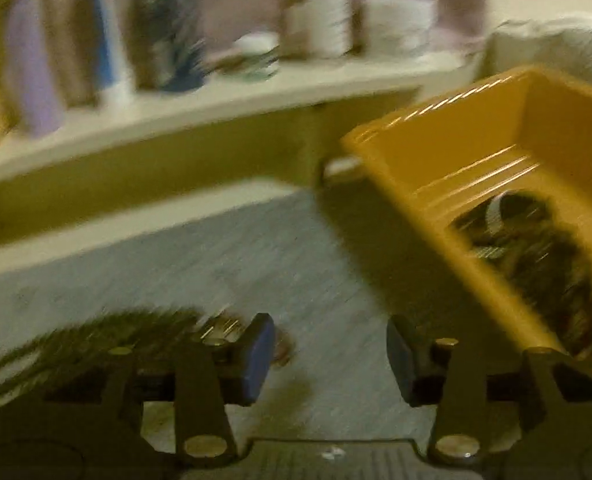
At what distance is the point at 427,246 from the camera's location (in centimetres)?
29.4

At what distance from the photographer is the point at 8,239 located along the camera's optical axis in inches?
13.76

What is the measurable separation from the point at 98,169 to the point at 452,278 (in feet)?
1.057

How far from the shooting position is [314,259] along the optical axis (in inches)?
11.56

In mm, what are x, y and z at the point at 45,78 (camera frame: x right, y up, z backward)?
(-188, 115, -263)

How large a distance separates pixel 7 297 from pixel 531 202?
391 millimetres

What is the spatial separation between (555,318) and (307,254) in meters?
0.168

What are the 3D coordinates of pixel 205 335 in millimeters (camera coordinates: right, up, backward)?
(-53, -56, -244)

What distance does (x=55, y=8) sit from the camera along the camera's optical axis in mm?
266

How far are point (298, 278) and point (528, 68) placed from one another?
0.280 metres

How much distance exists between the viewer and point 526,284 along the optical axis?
0.212m

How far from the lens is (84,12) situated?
10.92 inches

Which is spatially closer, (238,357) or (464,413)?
(464,413)

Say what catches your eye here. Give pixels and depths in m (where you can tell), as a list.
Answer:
- tray [546, 108]: 0.323 m
- dark beaded necklace [83, 344]

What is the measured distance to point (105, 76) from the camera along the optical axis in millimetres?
284

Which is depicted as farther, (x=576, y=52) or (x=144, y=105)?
(x=576, y=52)

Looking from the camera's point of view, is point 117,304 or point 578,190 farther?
point 578,190

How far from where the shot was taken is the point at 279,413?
204 mm
